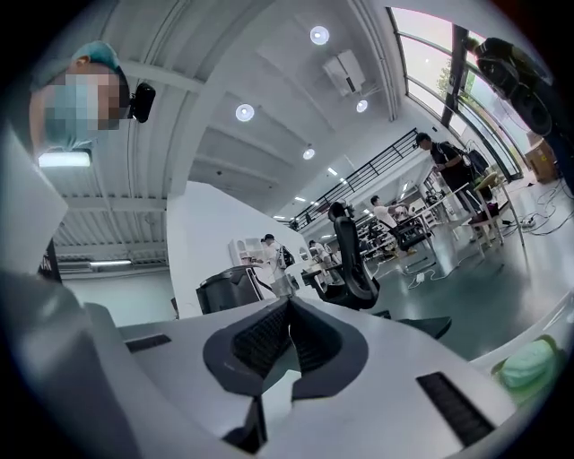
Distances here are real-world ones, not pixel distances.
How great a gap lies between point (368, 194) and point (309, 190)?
3454mm

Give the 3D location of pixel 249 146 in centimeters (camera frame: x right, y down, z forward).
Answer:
(-170.7, -357.6, 506.1)

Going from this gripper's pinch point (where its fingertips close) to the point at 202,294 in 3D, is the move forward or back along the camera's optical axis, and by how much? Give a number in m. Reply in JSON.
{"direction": "forward", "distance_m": 1.219}

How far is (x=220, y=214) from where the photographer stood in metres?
2.987

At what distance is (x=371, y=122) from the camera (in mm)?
4523

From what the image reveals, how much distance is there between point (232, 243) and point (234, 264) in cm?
44.6

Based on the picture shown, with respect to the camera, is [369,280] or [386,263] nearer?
[369,280]

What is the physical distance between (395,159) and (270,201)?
22.329ft

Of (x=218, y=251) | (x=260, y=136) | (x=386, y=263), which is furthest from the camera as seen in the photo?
(x=260, y=136)

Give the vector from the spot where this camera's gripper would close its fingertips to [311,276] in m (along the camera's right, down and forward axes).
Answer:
(0.168, 0.288, 0.862)

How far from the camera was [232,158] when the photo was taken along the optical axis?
206.64 inches

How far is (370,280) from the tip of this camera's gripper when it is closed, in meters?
1.076

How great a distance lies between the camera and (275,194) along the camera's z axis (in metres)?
7.991

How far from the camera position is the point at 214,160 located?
16.312ft

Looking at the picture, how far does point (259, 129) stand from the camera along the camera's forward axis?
14.895 feet

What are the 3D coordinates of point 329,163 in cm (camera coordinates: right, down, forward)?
(197.9, -336.9, 621.4)

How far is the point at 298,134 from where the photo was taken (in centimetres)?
523.5

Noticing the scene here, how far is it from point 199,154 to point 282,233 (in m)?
4.705

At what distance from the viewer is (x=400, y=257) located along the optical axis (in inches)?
114.37

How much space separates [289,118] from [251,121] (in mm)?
1483

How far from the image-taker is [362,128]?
189.12 inches

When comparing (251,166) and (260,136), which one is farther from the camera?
(251,166)

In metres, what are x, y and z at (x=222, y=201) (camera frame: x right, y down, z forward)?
(-1.743, -0.767, 3.251)

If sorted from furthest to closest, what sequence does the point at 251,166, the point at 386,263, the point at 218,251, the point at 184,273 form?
the point at 251,166 > the point at 386,263 > the point at 218,251 > the point at 184,273

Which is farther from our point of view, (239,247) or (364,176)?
(364,176)

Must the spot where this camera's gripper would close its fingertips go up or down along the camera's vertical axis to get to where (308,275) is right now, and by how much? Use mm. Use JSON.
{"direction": "down", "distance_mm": 280}

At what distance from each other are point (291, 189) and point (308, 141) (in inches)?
108.25
